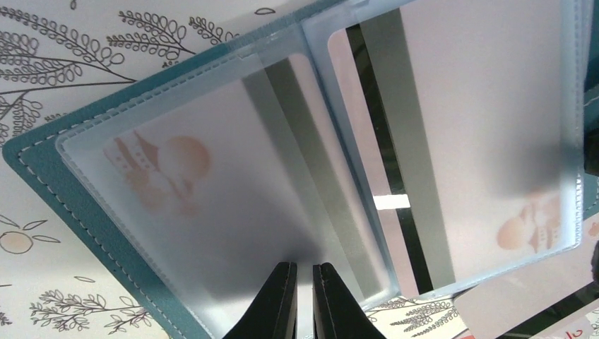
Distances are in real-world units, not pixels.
Let me check the distance from the spot at (x=63, y=280) to the spot at (x=92, y=268). -> 0.010 meters
Let me check the distance from the spot at (x=128, y=278) to the spot at (x=385, y=233). -> 0.081 meters
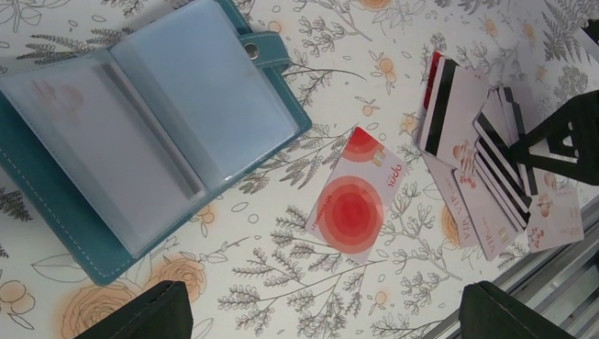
Let me check the distance from the spot at (x=408, y=112) to the spot at (x=494, y=67). -> 0.119 meters
Let me check the distance from the spot at (x=33, y=85) to the spot at (x=111, y=161). -> 0.046 meters
